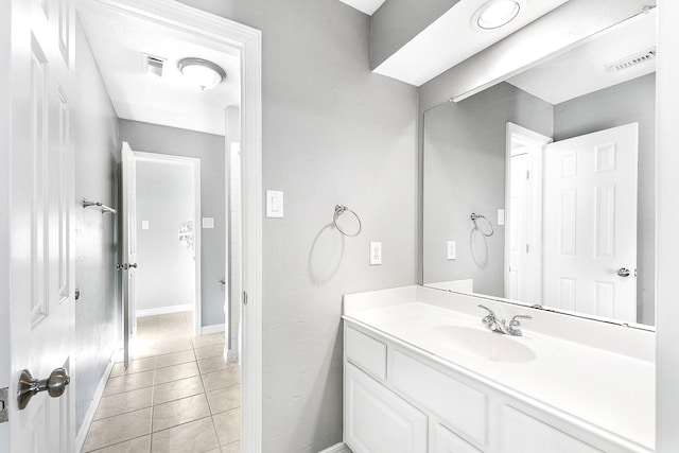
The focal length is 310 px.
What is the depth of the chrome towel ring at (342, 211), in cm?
162.2
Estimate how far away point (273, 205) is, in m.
1.443
